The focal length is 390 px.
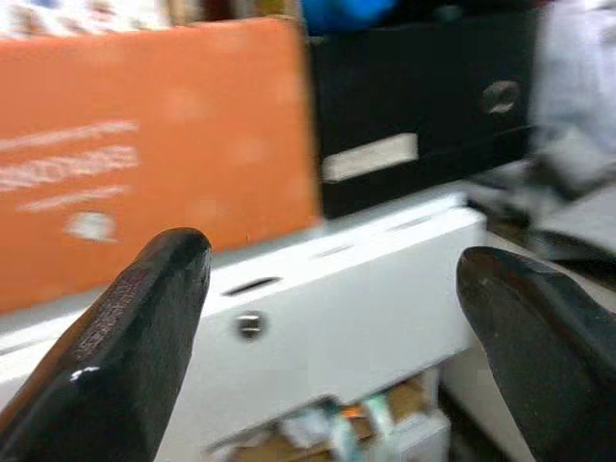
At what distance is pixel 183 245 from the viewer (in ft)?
0.279

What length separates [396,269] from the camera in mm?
314

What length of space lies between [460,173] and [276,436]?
11.57 inches

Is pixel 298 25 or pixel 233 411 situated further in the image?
pixel 233 411

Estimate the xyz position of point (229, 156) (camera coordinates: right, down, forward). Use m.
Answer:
(-0.050, -0.045, 0.239)

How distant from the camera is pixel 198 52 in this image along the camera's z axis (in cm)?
20.9

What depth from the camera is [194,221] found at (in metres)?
0.248

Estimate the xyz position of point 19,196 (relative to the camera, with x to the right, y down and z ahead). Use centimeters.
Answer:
(-15.5, -1.7, 20.5)

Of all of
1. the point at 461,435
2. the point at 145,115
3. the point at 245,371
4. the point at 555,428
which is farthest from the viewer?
the point at 461,435

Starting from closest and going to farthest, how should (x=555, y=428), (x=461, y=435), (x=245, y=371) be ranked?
(x=555, y=428)
(x=245, y=371)
(x=461, y=435)

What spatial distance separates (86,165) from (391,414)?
0.405 meters

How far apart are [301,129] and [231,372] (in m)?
0.184

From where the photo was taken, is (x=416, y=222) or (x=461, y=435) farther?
(x=461, y=435)

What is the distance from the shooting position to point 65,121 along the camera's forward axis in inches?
7.85

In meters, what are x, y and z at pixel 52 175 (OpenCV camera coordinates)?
(-0.138, -0.029, 0.207)

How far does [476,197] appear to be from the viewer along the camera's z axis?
35.3 centimetres

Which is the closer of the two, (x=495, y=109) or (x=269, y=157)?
(x=269, y=157)

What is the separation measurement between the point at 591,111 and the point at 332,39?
268 millimetres

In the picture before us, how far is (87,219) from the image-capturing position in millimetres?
222

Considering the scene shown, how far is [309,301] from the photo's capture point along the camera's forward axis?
290 millimetres

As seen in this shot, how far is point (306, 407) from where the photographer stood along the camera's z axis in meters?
0.346

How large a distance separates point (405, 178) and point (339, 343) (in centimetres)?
14.4
